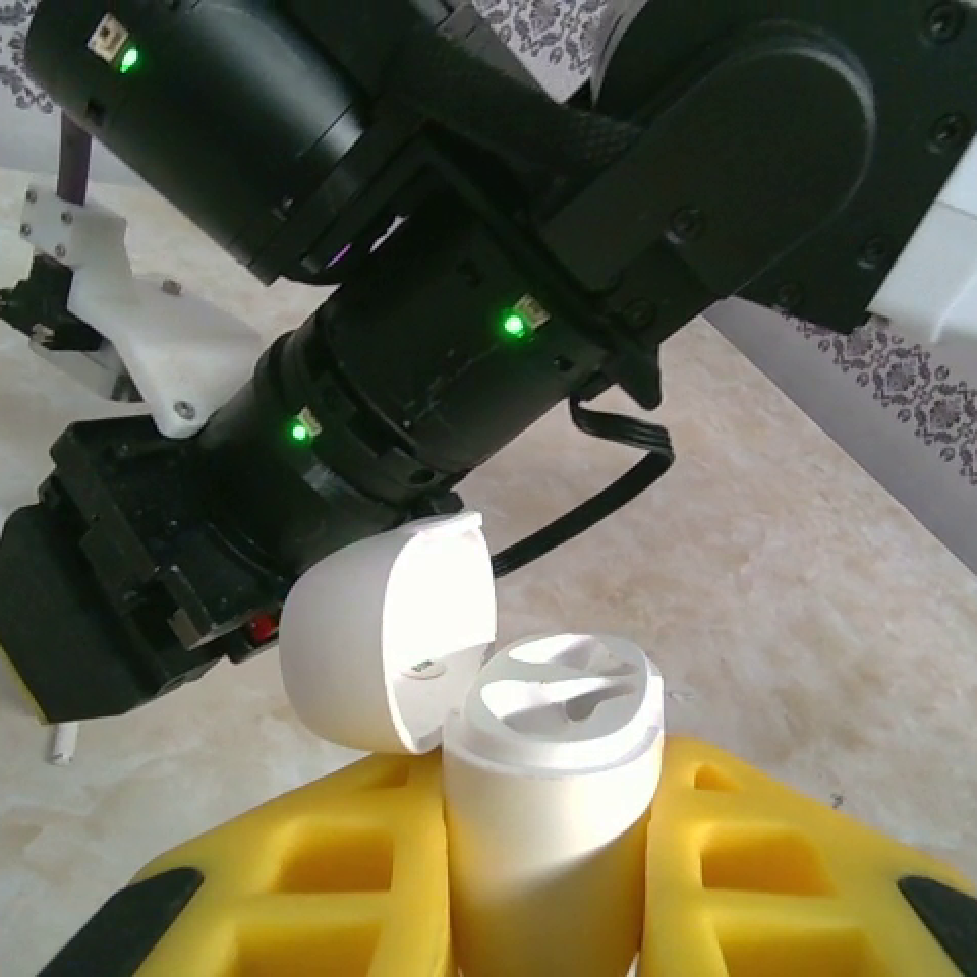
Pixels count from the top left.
Question: I'm about to grab the lid at <389, 621>. How wide is it? No need to be exact. Answer in a sentence.
Answer: Width-wise, the lid at <389, 621> comes in at 0.02 m.

Question: depth from camera for the lid at <389, 621>
No need to be exact. Answer in a sentence.
Answer: The depth at the lid at <389, 621> is 0.07 m.

